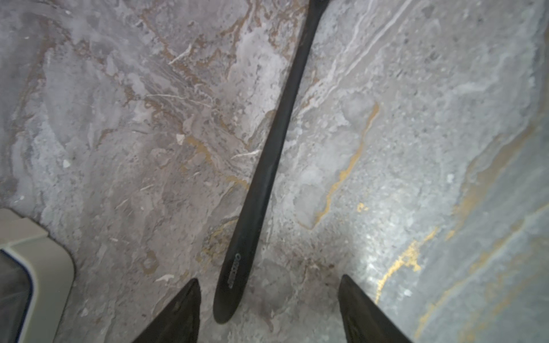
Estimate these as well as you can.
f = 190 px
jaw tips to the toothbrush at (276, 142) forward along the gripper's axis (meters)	0.033
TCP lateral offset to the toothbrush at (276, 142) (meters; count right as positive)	0.004
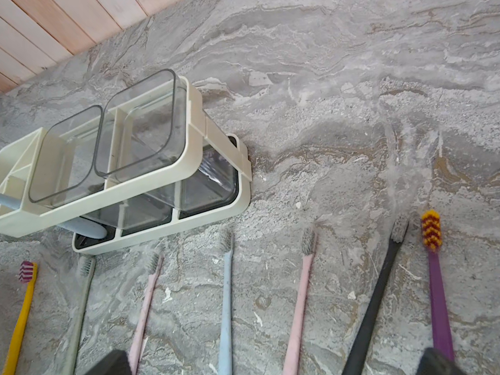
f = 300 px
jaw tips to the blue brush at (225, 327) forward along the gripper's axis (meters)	0.122
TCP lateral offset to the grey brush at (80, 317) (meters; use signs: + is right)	-0.222
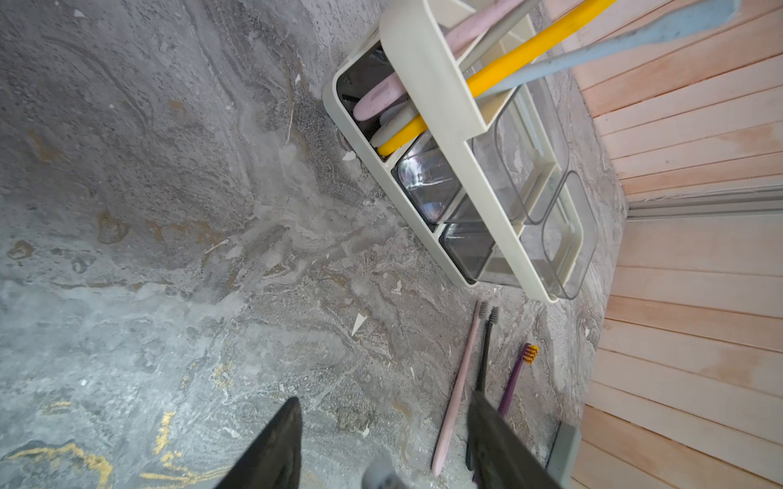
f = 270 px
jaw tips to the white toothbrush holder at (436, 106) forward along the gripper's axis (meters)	0.097
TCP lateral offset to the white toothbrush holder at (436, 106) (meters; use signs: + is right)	0.027
